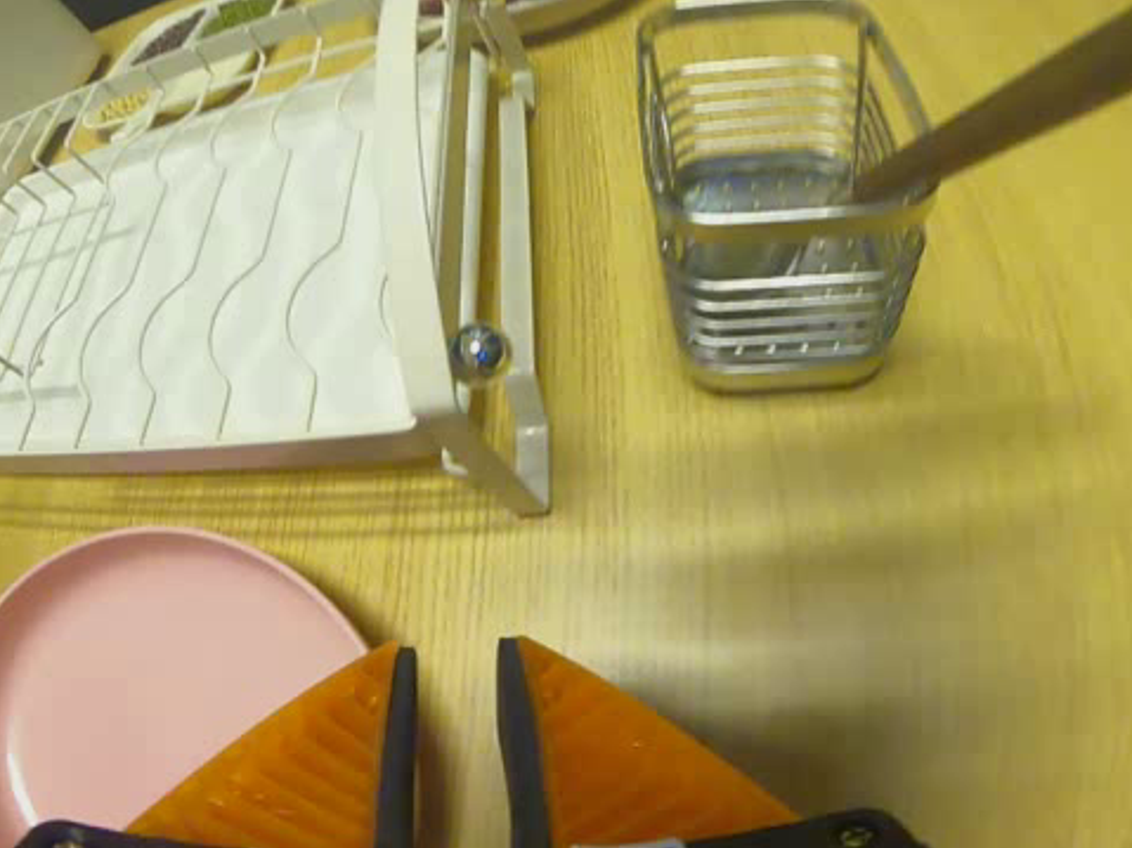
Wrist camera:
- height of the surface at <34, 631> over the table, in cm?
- 2.0 cm
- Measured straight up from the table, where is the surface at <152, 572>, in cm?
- 1.8 cm
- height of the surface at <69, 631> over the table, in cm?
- 1.6 cm
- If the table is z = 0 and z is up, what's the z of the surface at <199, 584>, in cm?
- 1.7 cm
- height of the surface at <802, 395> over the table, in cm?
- 0.0 cm
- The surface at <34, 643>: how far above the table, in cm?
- 1.8 cm
